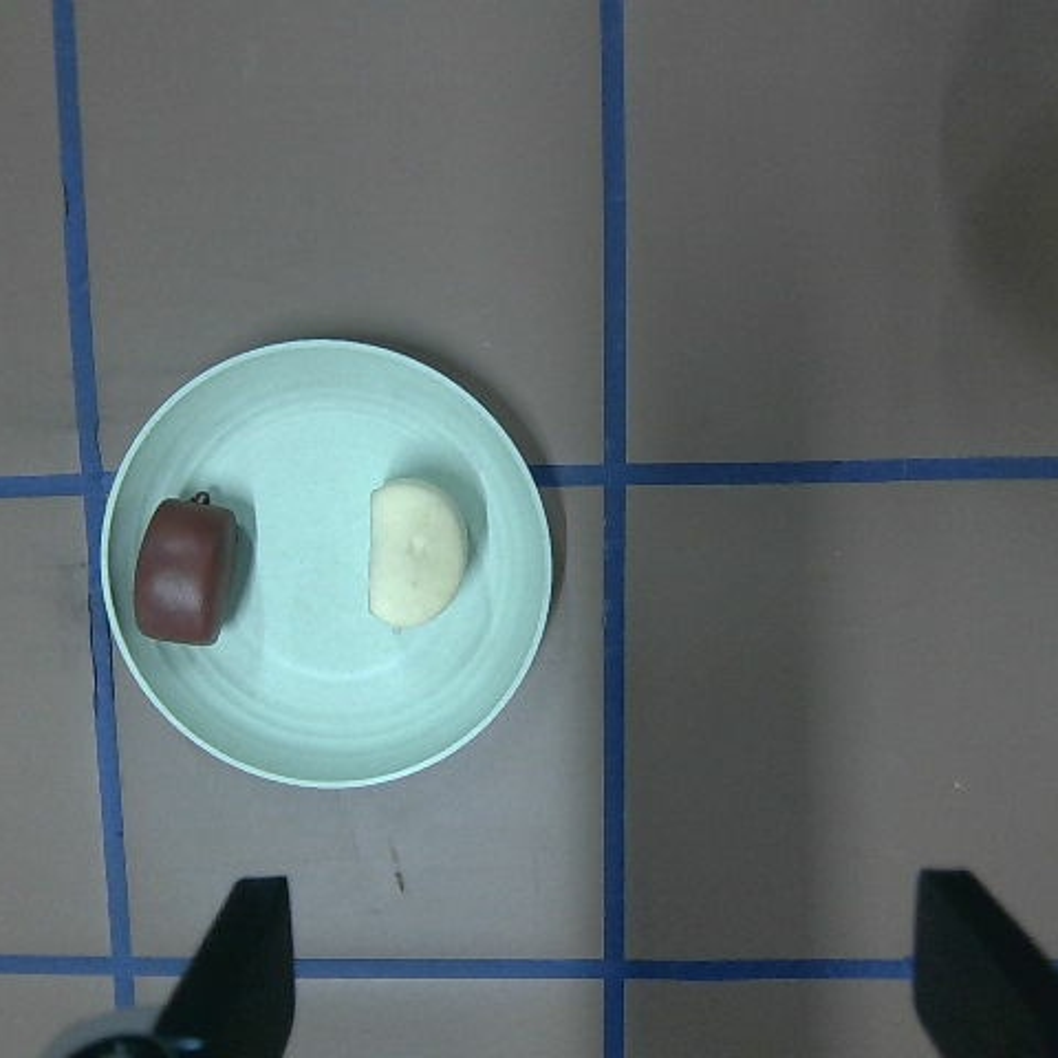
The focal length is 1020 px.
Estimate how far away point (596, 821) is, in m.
0.49
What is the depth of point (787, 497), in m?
0.47
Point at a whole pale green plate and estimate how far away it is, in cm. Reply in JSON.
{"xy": [325, 741], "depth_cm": 47.7}
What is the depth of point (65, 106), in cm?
45.8
